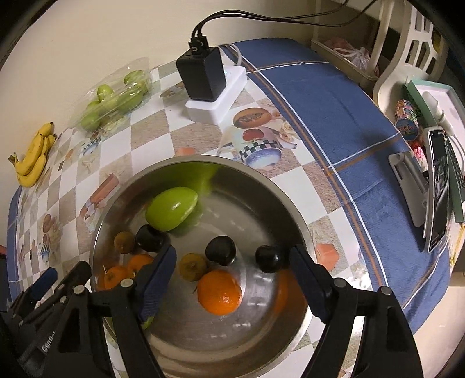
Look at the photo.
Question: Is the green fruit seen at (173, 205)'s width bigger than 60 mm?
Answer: no

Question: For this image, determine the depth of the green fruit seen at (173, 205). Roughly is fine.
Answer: 16 cm

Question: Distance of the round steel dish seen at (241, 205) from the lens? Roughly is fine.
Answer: 18 cm

